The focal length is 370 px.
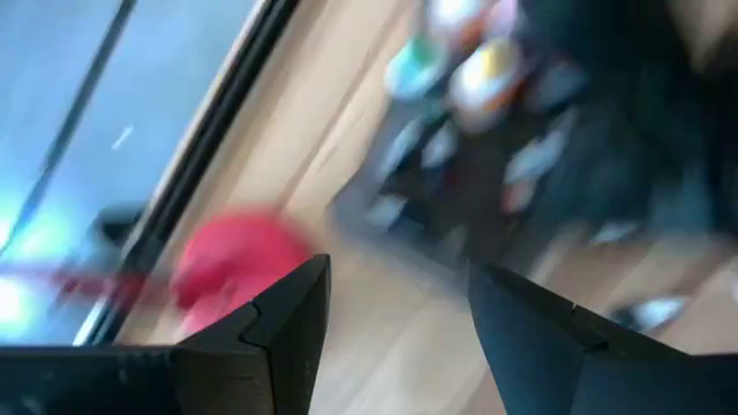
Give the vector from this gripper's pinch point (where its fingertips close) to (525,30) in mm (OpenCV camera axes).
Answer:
(86, -132, 122)

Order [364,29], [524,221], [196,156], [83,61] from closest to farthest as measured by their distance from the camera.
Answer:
1. [524,221]
2. [364,29]
3. [196,156]
4. [83,61]

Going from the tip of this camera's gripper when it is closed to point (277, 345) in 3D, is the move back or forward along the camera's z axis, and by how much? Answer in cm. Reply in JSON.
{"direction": "back", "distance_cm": 4.8}

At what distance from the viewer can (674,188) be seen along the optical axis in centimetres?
25.6

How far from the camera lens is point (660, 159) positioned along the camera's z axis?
25.4 centimetres

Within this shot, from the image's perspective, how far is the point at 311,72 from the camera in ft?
1.148

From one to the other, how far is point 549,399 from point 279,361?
0.049m

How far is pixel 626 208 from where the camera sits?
26.8cm

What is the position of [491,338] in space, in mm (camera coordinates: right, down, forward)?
(29, 31, 90)

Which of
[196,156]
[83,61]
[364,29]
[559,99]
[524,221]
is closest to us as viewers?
[559,99]

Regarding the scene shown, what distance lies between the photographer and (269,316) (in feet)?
0.222

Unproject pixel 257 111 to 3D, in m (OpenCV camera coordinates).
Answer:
(-0.111, -0.097, 0.365)

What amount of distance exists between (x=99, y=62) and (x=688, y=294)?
5.950ft

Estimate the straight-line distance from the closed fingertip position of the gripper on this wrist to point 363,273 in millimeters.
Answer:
231

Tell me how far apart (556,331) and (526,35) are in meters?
0.224

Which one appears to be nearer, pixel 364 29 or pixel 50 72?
pixel 364 29

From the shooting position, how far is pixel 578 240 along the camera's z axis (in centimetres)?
29.0

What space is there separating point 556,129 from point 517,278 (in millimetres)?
221

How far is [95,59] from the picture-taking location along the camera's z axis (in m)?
1.448

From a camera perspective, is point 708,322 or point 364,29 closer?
point 708,322

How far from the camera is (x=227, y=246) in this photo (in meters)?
0.343

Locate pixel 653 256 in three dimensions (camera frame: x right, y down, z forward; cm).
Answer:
(21.1, 3.5, 27.7)

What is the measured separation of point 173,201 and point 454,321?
29.5cm

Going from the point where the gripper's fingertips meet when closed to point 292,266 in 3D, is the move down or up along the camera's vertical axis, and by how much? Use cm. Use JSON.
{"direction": "down", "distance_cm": 3.1}

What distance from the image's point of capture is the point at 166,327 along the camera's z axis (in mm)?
390

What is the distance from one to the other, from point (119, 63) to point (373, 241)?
1.454 metres
